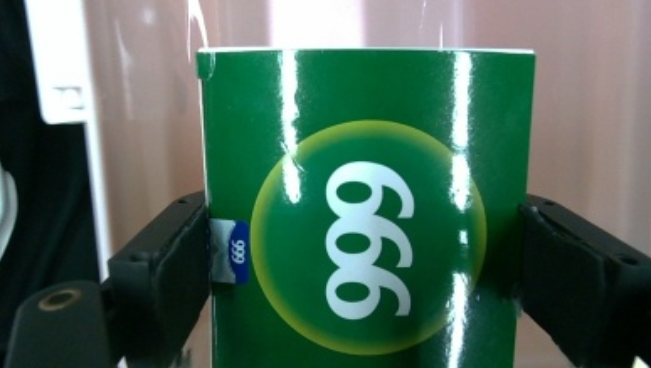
The real-world distance between pixel (497,9) and the glossy green carton near (365,227) is approximately 19.7 centimeters.
The distance from the camera to the glossy green carton near (365,227) is 7.7 centimeters.
The camera is separated from pixel (221,118) by 7.5 centimeters.
The camera sees pixel (384,184) at a depth of 7.5 centimeters.
Out of pixel (12,303) and pixel (497,9), closest to the camera is pixel (497,9).
